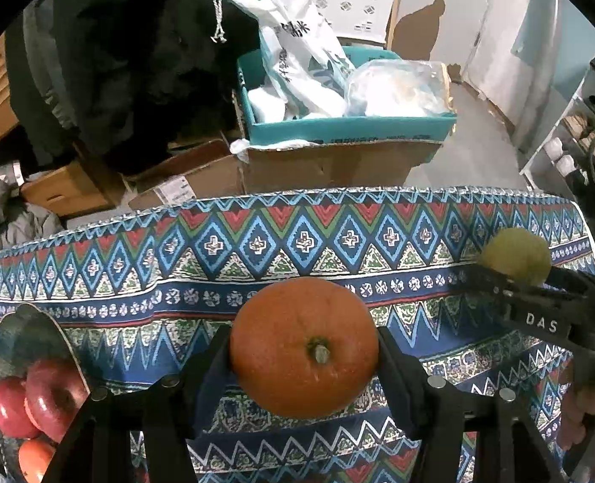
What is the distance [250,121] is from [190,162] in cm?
32.9

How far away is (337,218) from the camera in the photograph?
0.679 ft

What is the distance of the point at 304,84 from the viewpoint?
0.353 meters

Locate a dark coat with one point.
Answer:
(113, 61)

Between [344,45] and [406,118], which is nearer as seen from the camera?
[406,118]

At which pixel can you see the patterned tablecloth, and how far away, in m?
(261, 247), 0.195 m

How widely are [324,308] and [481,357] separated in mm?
193

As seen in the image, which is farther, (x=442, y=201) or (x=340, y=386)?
(x=442, y=201)

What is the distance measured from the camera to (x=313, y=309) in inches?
3.53

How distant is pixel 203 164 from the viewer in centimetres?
52.8

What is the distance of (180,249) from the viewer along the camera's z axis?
17.5 cm

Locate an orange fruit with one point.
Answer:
[34, 459]

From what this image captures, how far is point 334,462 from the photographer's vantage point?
0.428 feet

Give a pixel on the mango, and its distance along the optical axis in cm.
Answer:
[516, 254], 15.1 cm

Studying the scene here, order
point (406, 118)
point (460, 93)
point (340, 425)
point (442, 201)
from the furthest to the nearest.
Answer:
point (460, 93) → point (406, 118) → point (442, 201) → point (340, 425)

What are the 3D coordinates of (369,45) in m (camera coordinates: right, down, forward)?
(0.168, -0.476, 0.476)

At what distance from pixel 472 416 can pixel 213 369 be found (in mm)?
87

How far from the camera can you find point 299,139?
0.338 m

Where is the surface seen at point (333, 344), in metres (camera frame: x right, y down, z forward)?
(0.012, 0.035, 0.083)

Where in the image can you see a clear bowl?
(28, 336)

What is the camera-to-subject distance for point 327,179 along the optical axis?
0.429 m

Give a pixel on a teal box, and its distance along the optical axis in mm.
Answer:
(346, 124), 330 mm

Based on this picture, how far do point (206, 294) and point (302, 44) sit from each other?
354 millimetres
